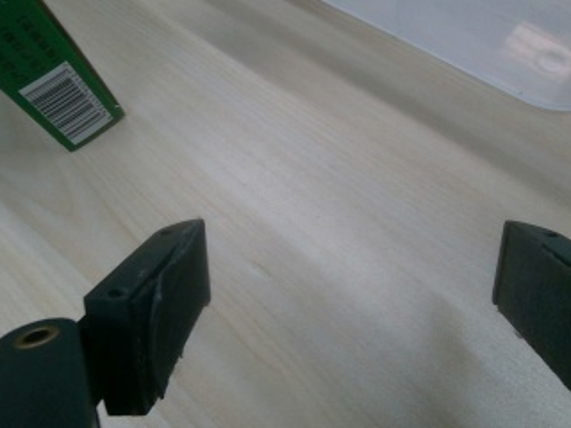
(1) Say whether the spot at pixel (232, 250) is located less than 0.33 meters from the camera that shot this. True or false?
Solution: True
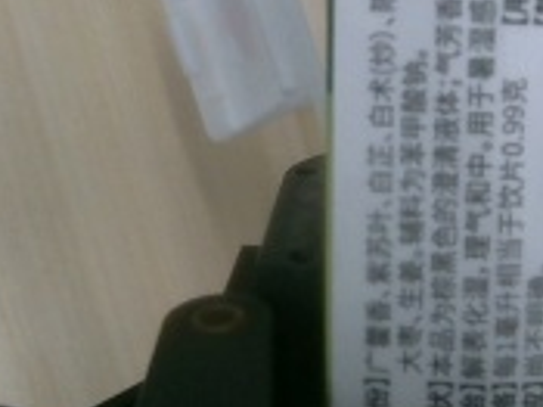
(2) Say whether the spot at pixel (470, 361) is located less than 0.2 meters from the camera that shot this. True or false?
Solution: True
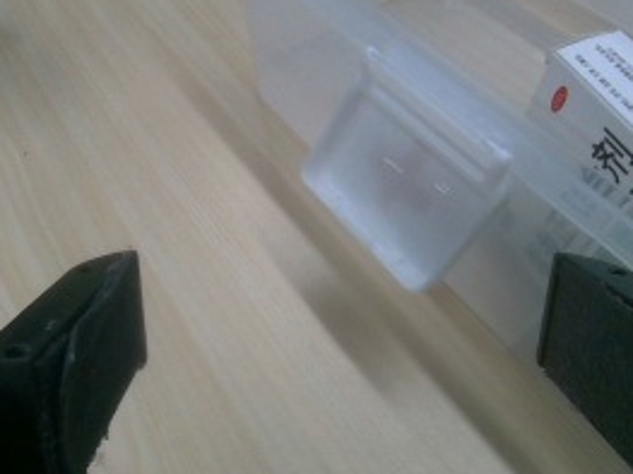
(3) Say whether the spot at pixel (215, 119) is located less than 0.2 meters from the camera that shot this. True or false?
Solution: False
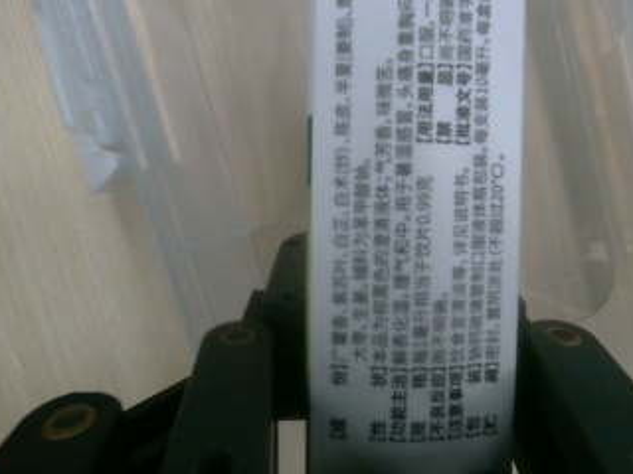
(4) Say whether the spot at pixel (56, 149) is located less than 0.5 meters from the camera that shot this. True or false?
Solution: True
